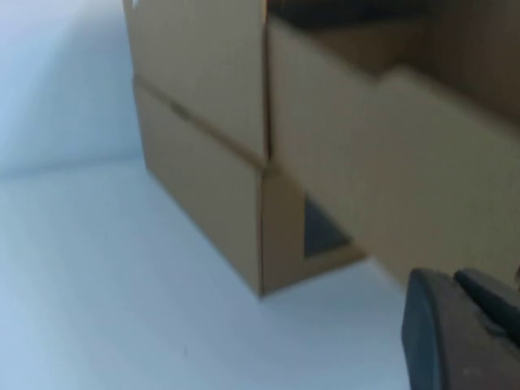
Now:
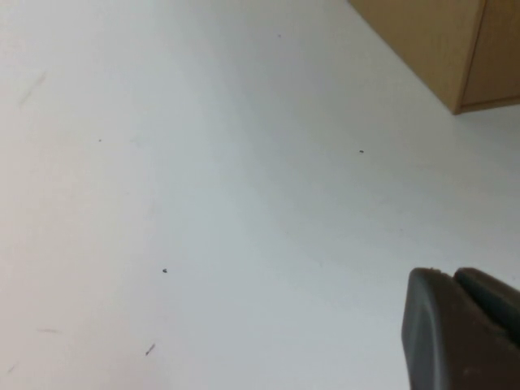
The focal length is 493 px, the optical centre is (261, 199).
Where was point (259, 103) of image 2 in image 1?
[94, 335]
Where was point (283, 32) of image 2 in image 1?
[114, 250]
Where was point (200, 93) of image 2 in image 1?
[35, 332]
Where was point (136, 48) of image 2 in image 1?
out of view
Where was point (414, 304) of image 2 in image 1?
on the gripper
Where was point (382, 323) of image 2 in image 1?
out of view
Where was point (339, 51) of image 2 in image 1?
[165, 266]
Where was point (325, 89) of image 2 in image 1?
[155, 310]
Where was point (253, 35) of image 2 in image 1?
[86, 256]
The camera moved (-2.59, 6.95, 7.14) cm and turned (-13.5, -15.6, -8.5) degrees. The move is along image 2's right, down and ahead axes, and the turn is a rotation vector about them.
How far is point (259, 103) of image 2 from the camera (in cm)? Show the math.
In image 1: (94, 335)
Lens distortion: small
Corrected for the turn = (94, 335) rotated by (13.5, 15.6, 8.5) degrees = (229, 197)
Shift in y = 197 − 103 = 94 px
Pixels from centre = 197 − 199 = -2 px
Depth = (focal length × move down − pixels from centre × move ahead) / shift = (493 × 6.95 − (-2) × 7.14) / 94 = (3426.35 − (-14.28)) / 94 = 3440.63 / 94 = 36.6 cm
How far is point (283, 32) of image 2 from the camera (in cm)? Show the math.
In image 1: (114, 250)
Lens distortion: small
Corrected for the turn = (114, 250) rotated by (13.5, 15.6, 8.5) degrees = (255, 121)
Shift in y = 121 − 32 = 89 px
Pixels from centre = 121 − 199 = -78 px
Depth = (focal length × move down − pixels from centre × move ahead) / shift = (493 × 6.95 − (-78) × 7.14) / 89 = (3426.35 − (-556.92)) / 89 = 3983.27 / 89 = 44.8 cm
